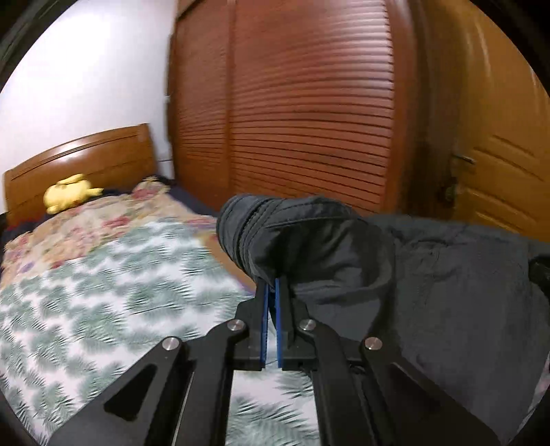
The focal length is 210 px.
Of the surface at [260, 338] and the surface at [151, 140], which one is farther from the camera? Answer in a sentence.
The surface at [151, 140] is the more distant one.

Tell me the distance from the viewpoint to the surface at [363, 71]. Use inches. Answer in a sentence.
It's about 15.2 inches away.

Which sits closer to the camera, the surface at [108, 312] or the surface at [235, 329], in this frame? Tell me briefly.
The surface at [235, 329], I think.

is the camera less than 10 inches away from the surface at [128, 301]
(yes/no)
no

Guess how far the surface at [328, 140] is from the lens. Use inches. Tell me briefly.
21.1 inches.

How long would a straight line from the surface at [363, 71] to the surface at [235, 329] be (inches)? Answer in a sentence.
My estimate is 23.0 inches.

